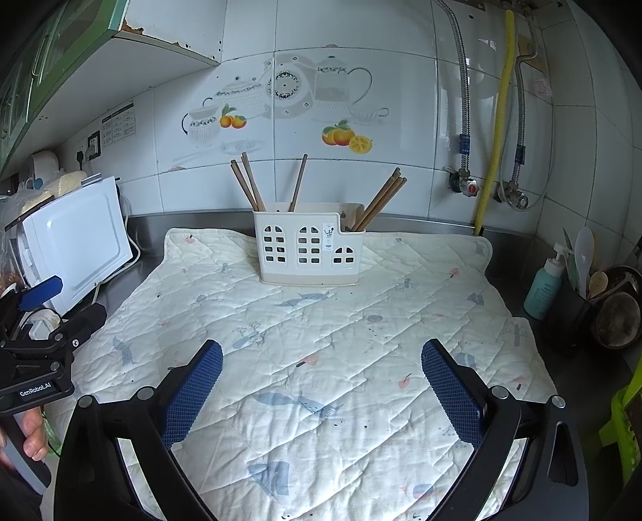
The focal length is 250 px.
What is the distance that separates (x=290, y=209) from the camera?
449 millimetres

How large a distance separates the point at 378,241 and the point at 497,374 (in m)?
0.339

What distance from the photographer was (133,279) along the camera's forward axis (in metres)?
0.497

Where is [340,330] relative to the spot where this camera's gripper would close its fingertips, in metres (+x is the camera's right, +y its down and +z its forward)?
(0.029, 0.049, 0.229)

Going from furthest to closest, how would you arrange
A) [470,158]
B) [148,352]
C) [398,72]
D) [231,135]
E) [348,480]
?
[231,135]
[470,158]
[398,72]
[148,352]
[348,480]

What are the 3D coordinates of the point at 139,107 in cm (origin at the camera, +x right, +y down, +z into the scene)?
(-48.1, -44.0, 40.7)

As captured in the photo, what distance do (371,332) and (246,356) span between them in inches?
7.16

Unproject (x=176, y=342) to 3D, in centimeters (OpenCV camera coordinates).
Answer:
(-21.9, 10.5, 32.0)

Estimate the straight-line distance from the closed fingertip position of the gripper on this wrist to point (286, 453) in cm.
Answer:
16.2

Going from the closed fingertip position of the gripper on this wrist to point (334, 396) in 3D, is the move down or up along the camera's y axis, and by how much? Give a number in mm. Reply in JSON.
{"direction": "down", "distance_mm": 107}

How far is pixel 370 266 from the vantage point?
518 mm

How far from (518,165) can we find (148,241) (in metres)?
0.959

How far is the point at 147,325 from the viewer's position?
34.5 centimetres

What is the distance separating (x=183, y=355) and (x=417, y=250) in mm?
471

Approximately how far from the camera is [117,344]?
294mm

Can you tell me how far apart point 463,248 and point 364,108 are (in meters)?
0.356

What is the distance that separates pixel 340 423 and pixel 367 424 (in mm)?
30

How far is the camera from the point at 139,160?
1.595 feet

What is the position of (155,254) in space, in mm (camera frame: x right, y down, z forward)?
(-483, -54, 607)

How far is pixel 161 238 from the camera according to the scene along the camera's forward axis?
583 millimetres

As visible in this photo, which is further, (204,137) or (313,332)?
(204,137)

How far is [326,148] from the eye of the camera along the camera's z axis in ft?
1.476

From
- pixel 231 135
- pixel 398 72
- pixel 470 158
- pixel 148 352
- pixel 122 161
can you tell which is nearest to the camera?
pixel 148 352

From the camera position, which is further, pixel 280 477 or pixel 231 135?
pixel 231 135

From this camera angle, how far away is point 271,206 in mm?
447

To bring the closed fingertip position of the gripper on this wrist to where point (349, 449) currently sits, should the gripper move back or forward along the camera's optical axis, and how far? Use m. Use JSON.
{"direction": "forward", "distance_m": 0.072}

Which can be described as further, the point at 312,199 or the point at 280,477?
the point at 312,199
